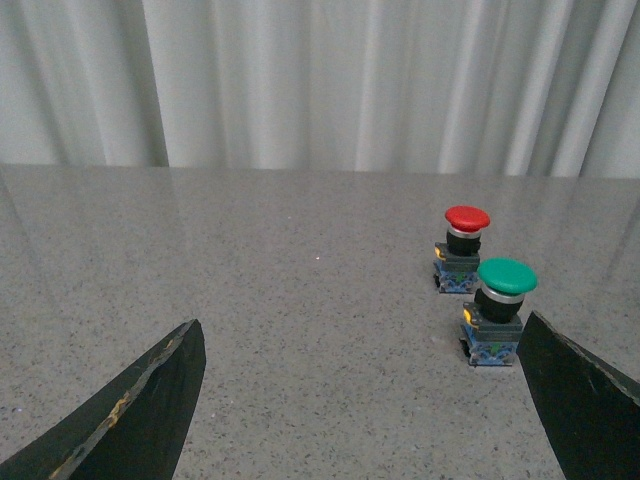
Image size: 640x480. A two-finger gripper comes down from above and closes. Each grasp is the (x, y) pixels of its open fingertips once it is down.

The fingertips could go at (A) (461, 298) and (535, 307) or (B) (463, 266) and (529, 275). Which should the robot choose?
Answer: A

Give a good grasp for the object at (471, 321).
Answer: [[458, 303], [538, 307]]

